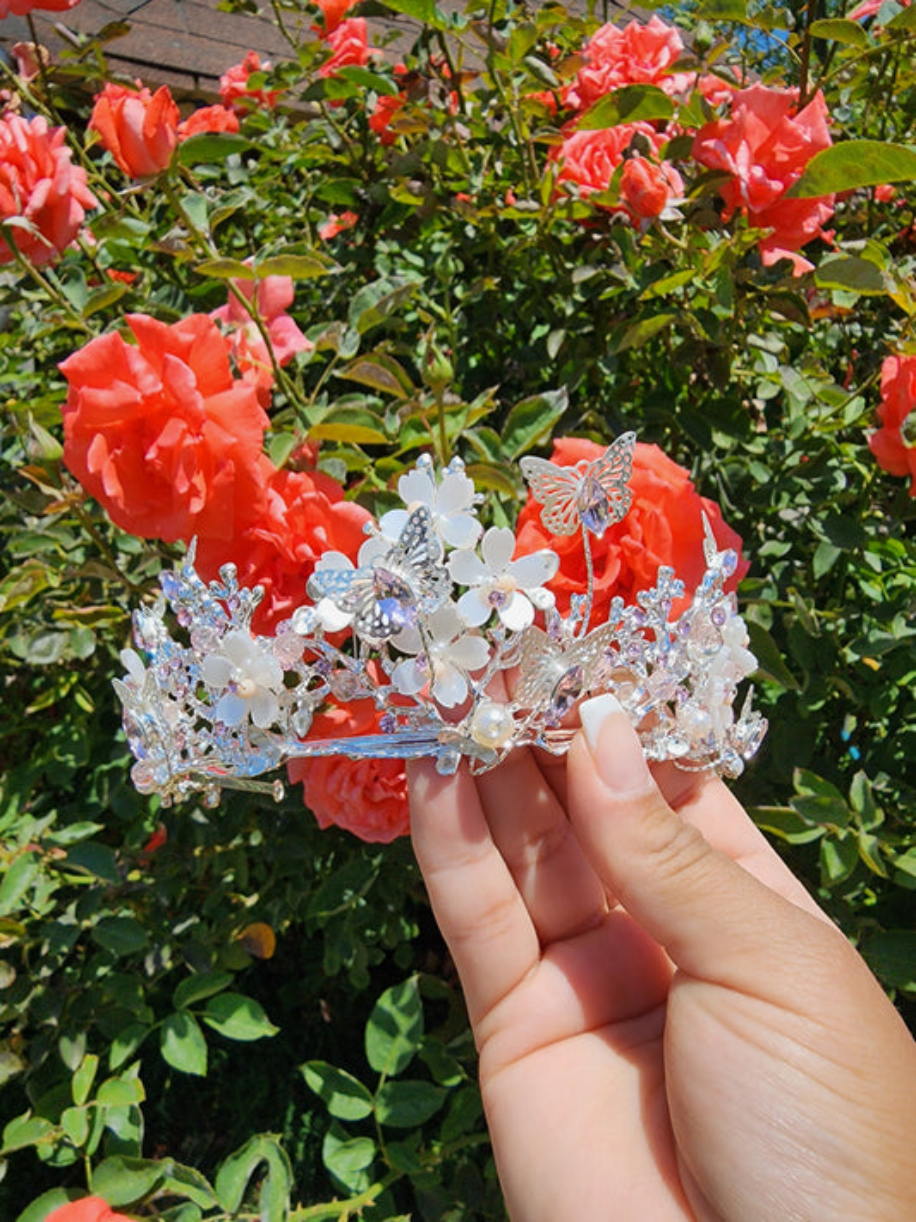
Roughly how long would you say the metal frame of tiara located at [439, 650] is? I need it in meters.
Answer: approximately 0.142 meters
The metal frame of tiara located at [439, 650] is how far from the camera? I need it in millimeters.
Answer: approximately 292 millimeters
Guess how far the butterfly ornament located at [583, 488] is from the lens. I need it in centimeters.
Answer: approximately 29.7 centimeters
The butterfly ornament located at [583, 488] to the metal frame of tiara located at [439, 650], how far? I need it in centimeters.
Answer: approximately 4.8 centimeters
